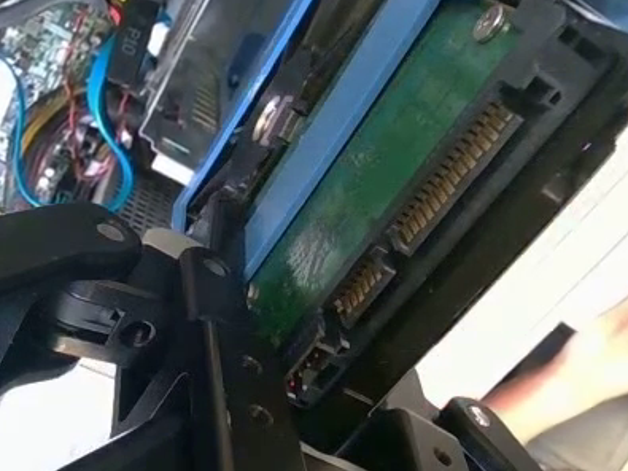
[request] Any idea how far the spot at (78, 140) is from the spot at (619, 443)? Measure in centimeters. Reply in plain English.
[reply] The spot at (619, 443) lies at a distance from the spot at (78, 140) of about 90.6 centimetres.
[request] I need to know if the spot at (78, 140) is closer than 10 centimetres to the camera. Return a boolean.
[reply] False
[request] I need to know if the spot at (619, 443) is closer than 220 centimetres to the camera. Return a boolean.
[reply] True
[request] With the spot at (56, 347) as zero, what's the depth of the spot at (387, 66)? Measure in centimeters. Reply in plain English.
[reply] Along the depth axis, the spot at (387, 66) lies beyond the spot at (56, 347) by 2.1 centimetres.
